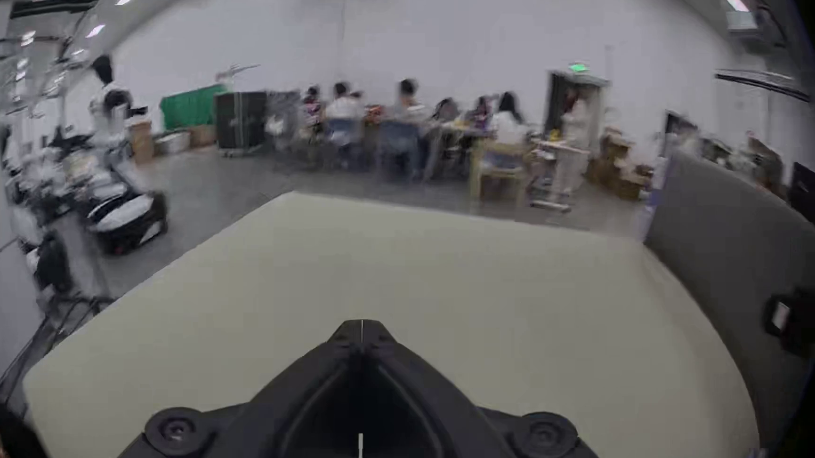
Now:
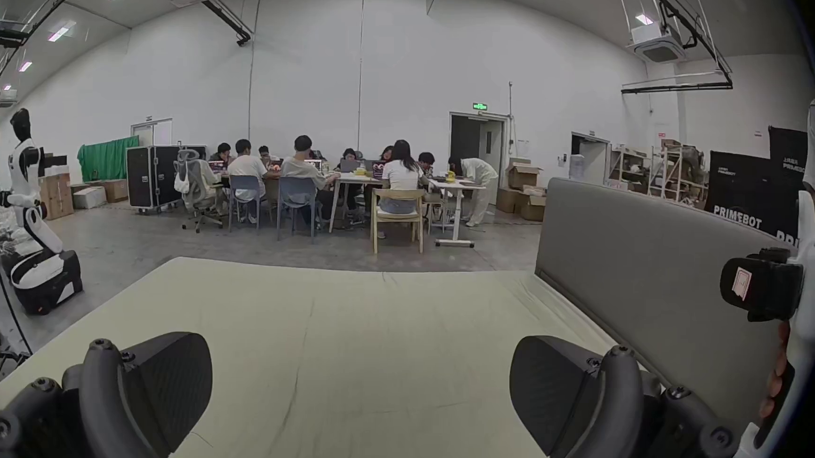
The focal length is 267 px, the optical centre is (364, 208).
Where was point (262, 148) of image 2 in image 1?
[355, 94]
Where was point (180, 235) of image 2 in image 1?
[270, 178]
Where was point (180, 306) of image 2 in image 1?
[303, 239]
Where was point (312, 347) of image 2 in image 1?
[464, 289]
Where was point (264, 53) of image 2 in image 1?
[354, 1]
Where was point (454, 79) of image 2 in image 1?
[552, 37]
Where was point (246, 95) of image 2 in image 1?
[335, 42]
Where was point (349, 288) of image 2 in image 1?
[482, 233]
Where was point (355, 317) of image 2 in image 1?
[497, 262]
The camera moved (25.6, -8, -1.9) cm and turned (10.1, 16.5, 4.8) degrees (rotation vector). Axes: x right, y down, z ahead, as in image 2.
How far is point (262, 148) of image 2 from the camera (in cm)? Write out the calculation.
Match in image 1: (355, 94)
Lens distortion: small
Without the rotation = (355, 94) rotated by (-10.1, -16.5, -4.8) degrees = (270, 146)
Parallax in x = 270 - 262 = 8 px, too small to triangulate
Depth by eye ~ 492.4 cm
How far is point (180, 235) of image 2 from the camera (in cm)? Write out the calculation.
Match in image 1: (270, 178)
Lens distortion: too large to triangulate
Depth by eye ~ 310.6 cm
